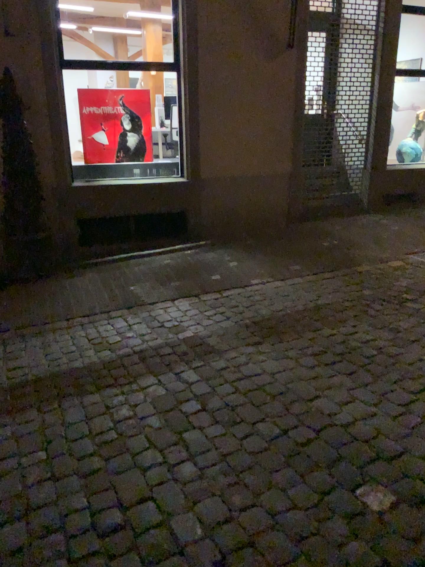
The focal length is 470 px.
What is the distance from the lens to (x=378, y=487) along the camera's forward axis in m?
1.92

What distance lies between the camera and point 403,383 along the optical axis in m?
2.67

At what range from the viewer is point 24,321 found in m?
4.26

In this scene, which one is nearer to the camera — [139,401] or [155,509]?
[155,509]

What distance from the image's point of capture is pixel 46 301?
185 inches

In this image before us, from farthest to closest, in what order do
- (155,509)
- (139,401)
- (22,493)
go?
(139,401) > (22,493) > (155,509)

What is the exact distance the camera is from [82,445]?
238 cm

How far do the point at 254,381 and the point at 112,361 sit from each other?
1.08 meters

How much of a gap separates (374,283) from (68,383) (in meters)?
2.92

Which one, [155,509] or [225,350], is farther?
[225,350]

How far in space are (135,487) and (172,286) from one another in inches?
117

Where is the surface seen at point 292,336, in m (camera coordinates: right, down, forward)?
(0.60, 0.44, 3.50)

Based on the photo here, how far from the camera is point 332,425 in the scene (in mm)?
2361

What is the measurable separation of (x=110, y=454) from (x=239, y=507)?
73cm

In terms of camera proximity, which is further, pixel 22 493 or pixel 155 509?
pixel 22 493

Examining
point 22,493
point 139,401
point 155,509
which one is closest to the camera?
point 155,509

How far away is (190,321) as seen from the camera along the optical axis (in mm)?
3971

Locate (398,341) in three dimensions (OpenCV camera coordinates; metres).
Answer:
(1.29, 0.44, 3.24)

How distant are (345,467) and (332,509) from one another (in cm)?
26

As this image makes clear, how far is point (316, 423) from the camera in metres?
2.39

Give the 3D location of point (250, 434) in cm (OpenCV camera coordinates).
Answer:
(19, 79, 236)

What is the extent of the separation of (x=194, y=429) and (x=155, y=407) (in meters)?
0.34

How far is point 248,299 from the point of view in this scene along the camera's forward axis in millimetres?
4387
